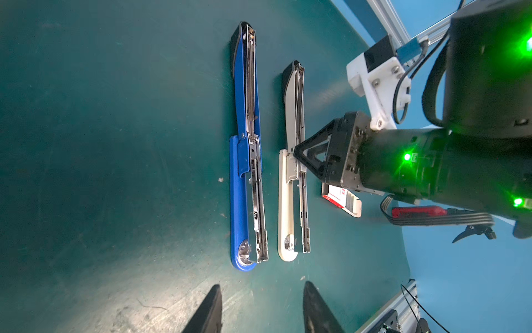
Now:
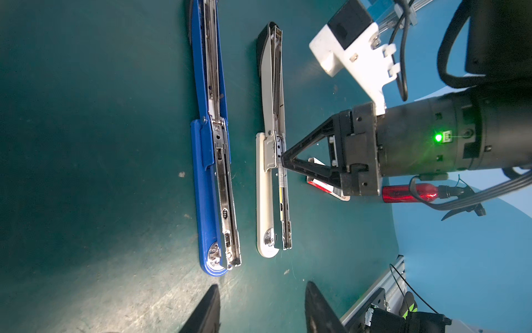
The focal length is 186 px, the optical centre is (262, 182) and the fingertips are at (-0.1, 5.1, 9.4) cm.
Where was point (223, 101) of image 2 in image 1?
[257, 121]
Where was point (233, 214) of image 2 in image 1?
[262, 215]
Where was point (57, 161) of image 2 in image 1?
[135, 162]
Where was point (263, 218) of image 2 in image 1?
[284, 224]
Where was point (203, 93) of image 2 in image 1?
[242, 115]
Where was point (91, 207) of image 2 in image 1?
[154, 199]
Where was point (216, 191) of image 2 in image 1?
[248, 194]
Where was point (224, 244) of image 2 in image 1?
[255, 241]
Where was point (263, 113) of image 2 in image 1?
[287, 133]
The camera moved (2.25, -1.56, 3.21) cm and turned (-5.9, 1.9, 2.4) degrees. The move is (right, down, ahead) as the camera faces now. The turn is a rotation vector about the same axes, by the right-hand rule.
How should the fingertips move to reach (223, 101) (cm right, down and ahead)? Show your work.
Match in image 1: (257, 121)
Lens distortion: small
With the camera's turn undone = (257, 121) rotated by (5.9, -1.9, -2.4) degrees = (247, 99)
Parallax in x = 247 − 223 = 24 px
Pixels from centre = 247 − 262 = -15 px
Depth = (focal length × move right − pixels from centre × move ahead) / parallax = (186 × 2.25 − (-15) × 3.21) / 24 = (418.5 − (-48.15)) / 24 = 466.65 / 24 = 19.4 cm
Right of the camera ≈ -4.1 cm
Down from the camera ≈ -7.9 cm
From the fingertips = (right, down, depth) − fingertips = (-4.1, -7.9, 19.4) − (-0.1, 5.1, 9.4) = (-4.0, -13.0, 10.0) cm
Is that point where the fingertips would close? no
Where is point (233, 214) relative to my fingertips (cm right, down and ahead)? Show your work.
Match in image 1: (262, 215)
Lens distortion: small
With the camera's turn undone = (262, 215) rotated by (5.9, -1.9, -2.4) degrees = (257, 196)
Parallax in x = 257 − 233 = 24 px
Pixels from centre = 257 − 262 = -5 px
Depth = (focal length × move right − pixels from centre × move ahead) / parallax = (186 × 2.25 − (-5) × 3.21) / 24 = (418.5 − (-16.05)) / 24 = 434.55 / 24 = 18.1 cm
Right of the camera ≈ -2.8 cm
Down from the camera ≈ 2.9 cm
From the fingertips = (right, down, depth) − fingertips = (-2.8, 2.9, 18.1) − (-0.1, 5.1, 9.4) = (-2.7, -2.2, 8.7) cm
Is that point where the fingertips would close? no
